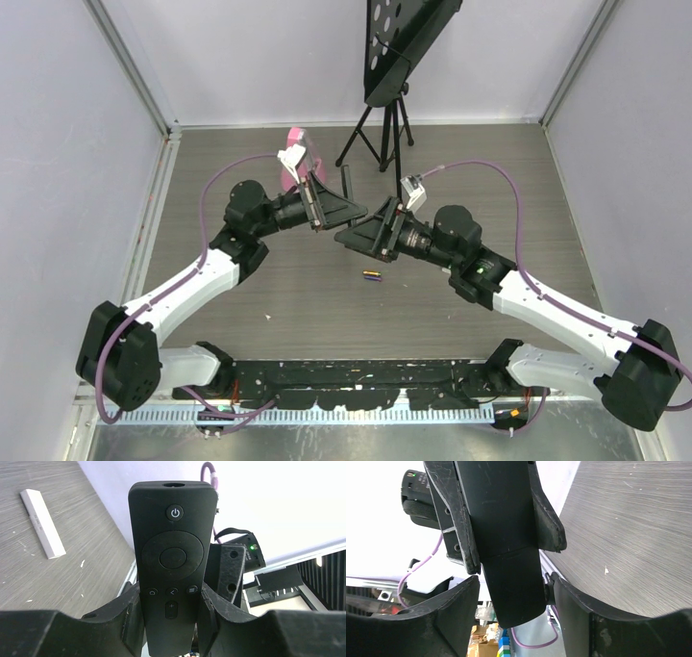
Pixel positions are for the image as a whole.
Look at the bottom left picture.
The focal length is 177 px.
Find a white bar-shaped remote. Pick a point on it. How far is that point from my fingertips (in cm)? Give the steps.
Where the fingertips would meet: pixel (169, 581), depth ~ 14.9 cm
White bar-shaped remote: pixel (42, 523), depth ~ 37.7 cm
Ahead = object depth - fingertip depth = 37.7 - 14.9 = 22.8 cm
Right of the fingertips ~ -27.9 cm
Down from the fingertips ~ -9.6 cm
Straight-line distance = sqrt(ahead**2 + right**2 + down**2) = sqrt(22.8**2 + (-27.9)**2 + (-9.6)**2) = 37.3 cm
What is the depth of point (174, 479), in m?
0.649
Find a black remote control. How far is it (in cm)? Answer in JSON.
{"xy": [173, 548], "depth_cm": 9.2}
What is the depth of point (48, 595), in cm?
36.4
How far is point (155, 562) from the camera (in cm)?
9.5
